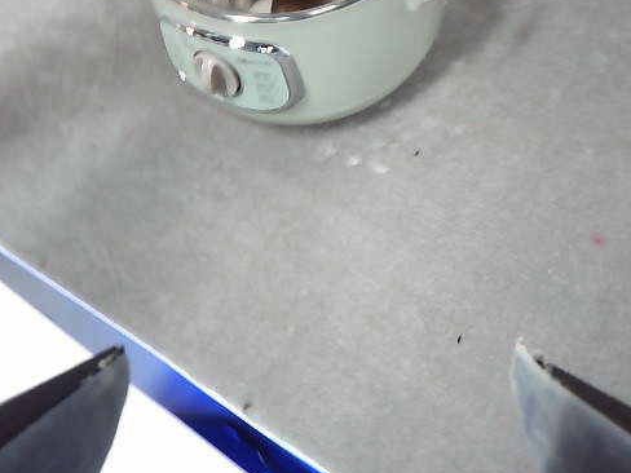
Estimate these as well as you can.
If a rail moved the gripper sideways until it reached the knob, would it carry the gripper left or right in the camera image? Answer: left
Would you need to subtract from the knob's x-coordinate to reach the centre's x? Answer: no
